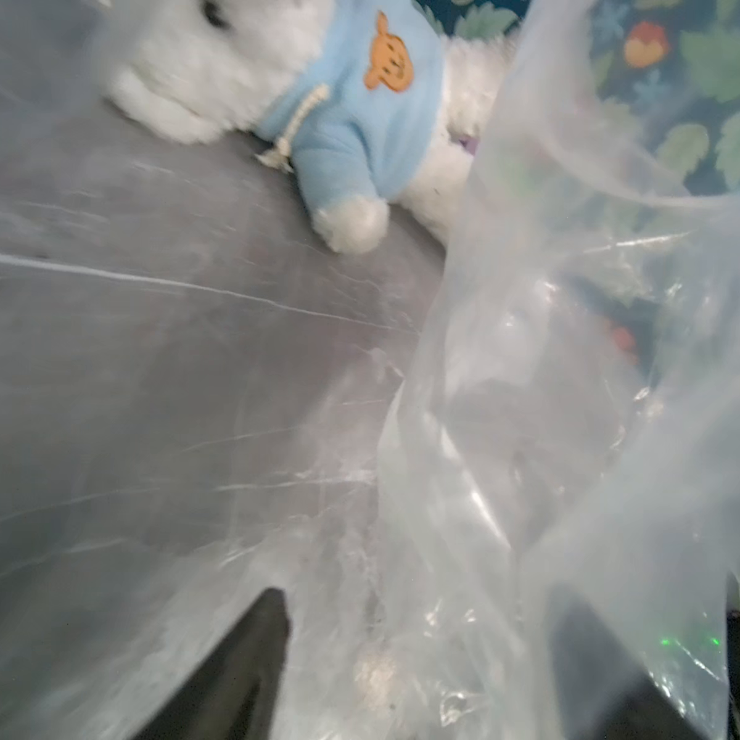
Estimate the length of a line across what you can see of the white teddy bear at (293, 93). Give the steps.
Physical span ≈ 19.9 cm
Endpoints: (147, 35), (469, 164)
Span in pixels = √((469 - 147)² + (164 - 35)²) = 347 px
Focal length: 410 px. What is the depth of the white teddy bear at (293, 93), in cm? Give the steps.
Depth = focal length · physical span / span in pixels = 410 · 19.9 / 347 = 23.5 cm
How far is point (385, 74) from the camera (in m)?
0.250
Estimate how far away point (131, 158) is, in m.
0.214
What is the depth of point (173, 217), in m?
0.216
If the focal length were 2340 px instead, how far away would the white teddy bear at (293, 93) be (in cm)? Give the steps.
Depth = focal length · physical span / span in pixels = 2340 · 19.9 / 347 = 134.2 cm
